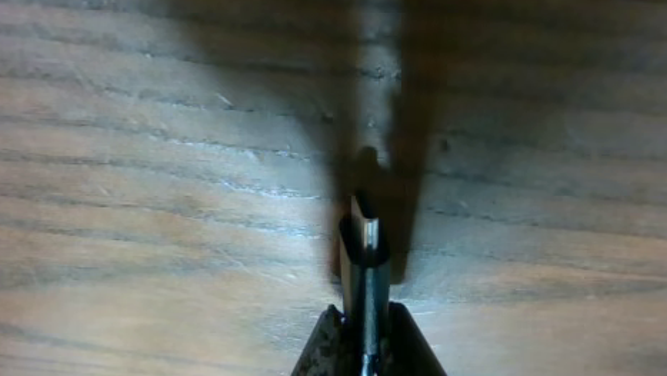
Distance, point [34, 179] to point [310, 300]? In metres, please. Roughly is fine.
Roughly 0.06 metres
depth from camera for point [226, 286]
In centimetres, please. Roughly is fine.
Roughly 10 centimetres
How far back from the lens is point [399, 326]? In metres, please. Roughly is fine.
Roughly 0.08 metres
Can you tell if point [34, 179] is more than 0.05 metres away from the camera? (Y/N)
Y
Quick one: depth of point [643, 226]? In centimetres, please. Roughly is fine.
Roughly 7 centimetres
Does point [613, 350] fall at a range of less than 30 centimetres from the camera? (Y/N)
Y
